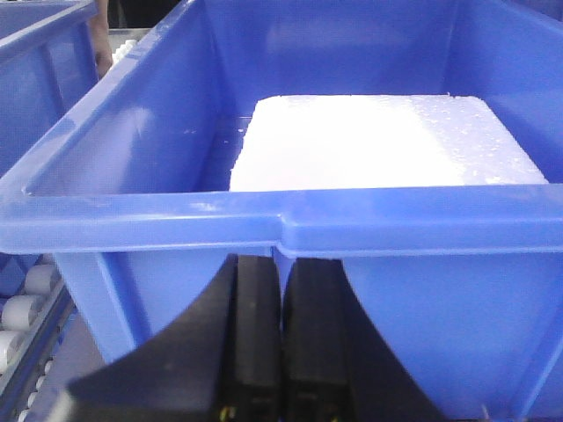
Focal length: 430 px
Operator: The white foam slab at (x=378, y=144) and the spot at pixel (x=470, y=365): which is further from the camera?
Robot: the white foam slab at (x=378, y=144)
Operator: The spot at pixel (x=239, y=170) and the spot at pixel (x=288, y=329): which is further from the camera?
Robot: the spot at pixel (x=239, y=170)
Operator: The spot at pixel (x=65, y=56) and the spot at pixel (x=299, y=250): which is further from the camera?
Robot: the spot at pixel (x=65, y=56)
